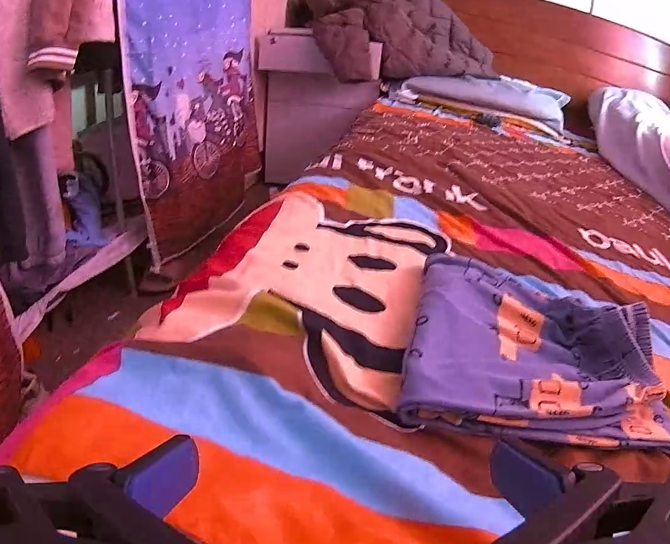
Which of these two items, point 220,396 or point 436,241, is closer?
point 220,396

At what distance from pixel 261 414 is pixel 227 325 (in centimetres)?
9.5

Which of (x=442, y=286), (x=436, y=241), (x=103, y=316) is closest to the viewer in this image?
(x=442, y=286)

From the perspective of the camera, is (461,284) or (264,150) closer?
(461,284)

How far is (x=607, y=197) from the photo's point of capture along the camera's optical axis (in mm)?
864

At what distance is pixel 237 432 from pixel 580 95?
75.84 inches

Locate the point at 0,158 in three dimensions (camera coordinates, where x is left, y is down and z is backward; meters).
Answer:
(0.491, -0.185, -0.534)

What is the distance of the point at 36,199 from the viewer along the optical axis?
69.2 cm

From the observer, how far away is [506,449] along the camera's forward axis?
4.53 inches

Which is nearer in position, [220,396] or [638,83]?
[220,396]

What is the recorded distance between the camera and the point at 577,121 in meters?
1.57

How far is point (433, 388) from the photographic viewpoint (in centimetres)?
26.7

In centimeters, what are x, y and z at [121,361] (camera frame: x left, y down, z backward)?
(13.0, 5.1, -25.5)

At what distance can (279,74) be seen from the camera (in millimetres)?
1493

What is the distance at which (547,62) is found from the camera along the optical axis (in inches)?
62.93

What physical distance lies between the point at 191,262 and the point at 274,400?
3.102ft

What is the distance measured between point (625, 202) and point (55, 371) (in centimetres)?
125.0

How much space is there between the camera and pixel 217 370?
0.824ft

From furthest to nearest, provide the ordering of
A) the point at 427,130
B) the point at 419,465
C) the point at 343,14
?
the point at 343,14 → the point at 427,130 → the point at 419,465

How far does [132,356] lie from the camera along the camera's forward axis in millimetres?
259

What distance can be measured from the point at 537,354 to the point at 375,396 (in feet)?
0.46

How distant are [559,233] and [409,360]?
0.46 metres

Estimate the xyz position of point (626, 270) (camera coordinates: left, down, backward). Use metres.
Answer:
(-0.408, -0.014, -0.554)
